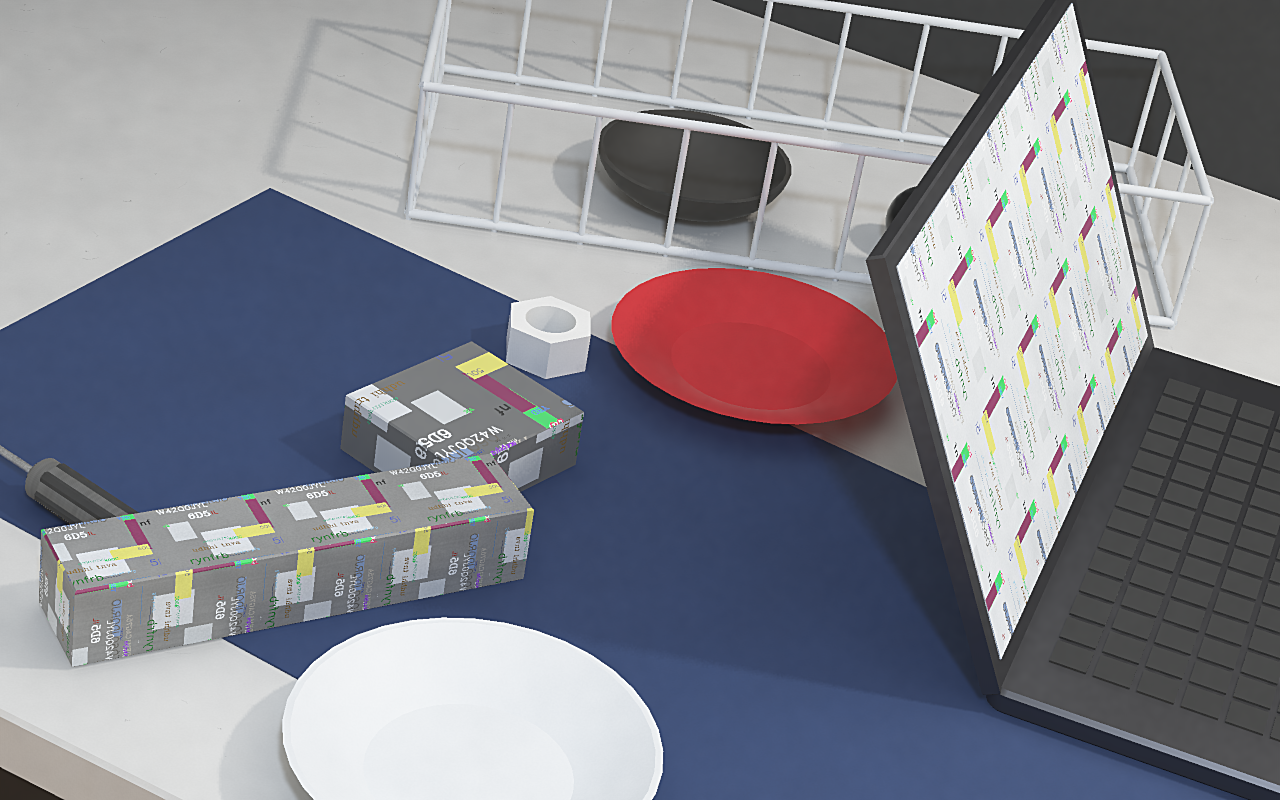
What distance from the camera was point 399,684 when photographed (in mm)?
1034

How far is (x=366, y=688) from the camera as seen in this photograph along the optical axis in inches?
40.38

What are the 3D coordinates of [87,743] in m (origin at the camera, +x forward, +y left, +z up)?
(0.995, 0.209, -0.130)

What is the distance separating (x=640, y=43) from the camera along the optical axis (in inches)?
62.76

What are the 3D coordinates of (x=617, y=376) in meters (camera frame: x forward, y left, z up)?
(1.268, 0.011, 0.011)

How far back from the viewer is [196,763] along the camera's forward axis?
3.262 feet

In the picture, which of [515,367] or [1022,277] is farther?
[515,367]

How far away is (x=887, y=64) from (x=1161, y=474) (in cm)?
46.0

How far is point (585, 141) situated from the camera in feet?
4.84

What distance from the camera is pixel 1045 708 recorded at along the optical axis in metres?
1.08

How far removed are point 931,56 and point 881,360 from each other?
0.38 meters

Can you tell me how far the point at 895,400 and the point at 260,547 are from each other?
0.37 m

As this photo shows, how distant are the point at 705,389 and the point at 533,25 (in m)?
0.41

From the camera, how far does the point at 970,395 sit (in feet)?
3.56

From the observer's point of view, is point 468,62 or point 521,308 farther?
point 468,62

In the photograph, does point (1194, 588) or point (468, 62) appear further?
point (468, 62)

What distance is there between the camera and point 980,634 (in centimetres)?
107.5
